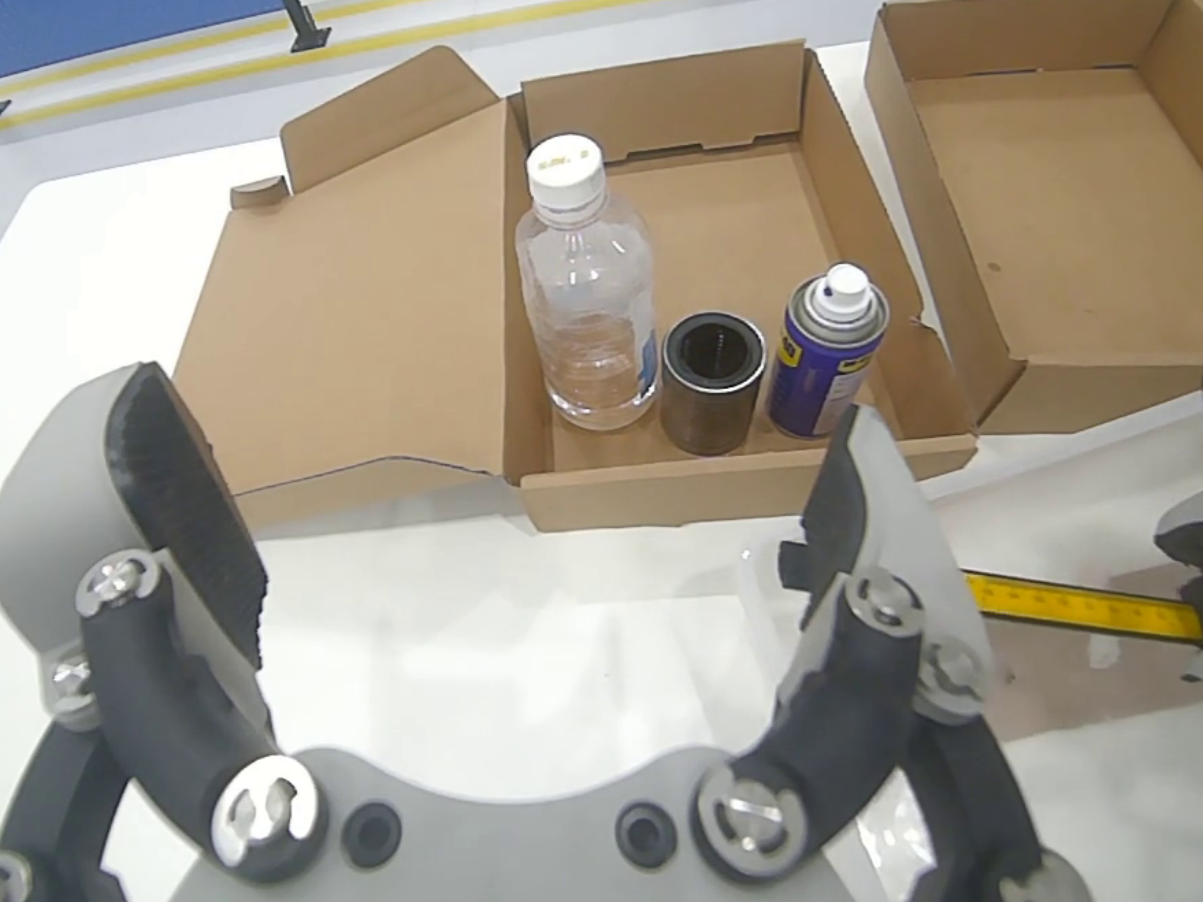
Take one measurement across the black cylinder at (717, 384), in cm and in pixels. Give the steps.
Real span ≈ 4.7 cm
Edges: (661, 382), (760, 386)
Apparent span = √((760 - 661)² + (386 - 382)²) = 99 px
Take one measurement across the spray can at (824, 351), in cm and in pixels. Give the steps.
Real span ≈ 4.2 cm
Edges: (780, 336), (869, 366)
Apparent span = √((869 - 780)² + (366 - 336)²) = 94 px
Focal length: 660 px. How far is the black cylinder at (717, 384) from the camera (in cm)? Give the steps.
Depth = focal length × real span / apparent span = 660 × 4.7 / 99 = 31.3 cm
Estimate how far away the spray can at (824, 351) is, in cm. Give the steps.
Depth = focal length × real span / apparent span = 660 × 4.2 / 94 = 29.5 cm
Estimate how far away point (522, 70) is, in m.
2.049
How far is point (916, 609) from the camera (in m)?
0.082
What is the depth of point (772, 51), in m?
0.448
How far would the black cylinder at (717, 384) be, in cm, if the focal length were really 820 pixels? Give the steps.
Depth = focal length × real span / apparent span = 820 × 4.7 / 99 = 38.9 cm
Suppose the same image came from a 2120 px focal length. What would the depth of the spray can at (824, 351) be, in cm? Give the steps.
Depth = focal length × real span / apparent span = 2120 × 4.2 / 94 = 94.7 cm
